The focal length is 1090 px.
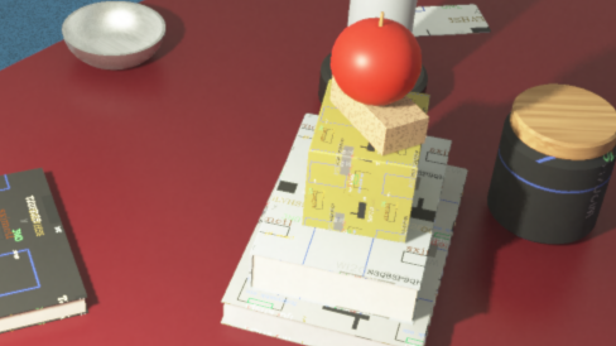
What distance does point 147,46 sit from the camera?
104.5cm

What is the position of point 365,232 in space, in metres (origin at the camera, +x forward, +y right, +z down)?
(0.778, 0.040, 0.042)

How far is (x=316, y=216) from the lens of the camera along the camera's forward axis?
77.7 cm

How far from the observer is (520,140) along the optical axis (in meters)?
0.836

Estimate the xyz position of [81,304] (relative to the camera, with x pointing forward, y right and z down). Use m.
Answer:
(0.775, -0.162, 0.094)

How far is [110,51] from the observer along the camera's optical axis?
40.94 inches

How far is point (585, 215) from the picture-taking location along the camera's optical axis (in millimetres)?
856

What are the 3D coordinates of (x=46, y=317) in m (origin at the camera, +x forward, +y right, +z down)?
(0.769, -0.186, 0.103)

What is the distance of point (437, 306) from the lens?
813 mm

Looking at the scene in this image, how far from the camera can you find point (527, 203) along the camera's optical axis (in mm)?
850

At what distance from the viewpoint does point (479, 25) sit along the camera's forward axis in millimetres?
1126

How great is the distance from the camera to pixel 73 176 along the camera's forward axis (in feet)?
2.948
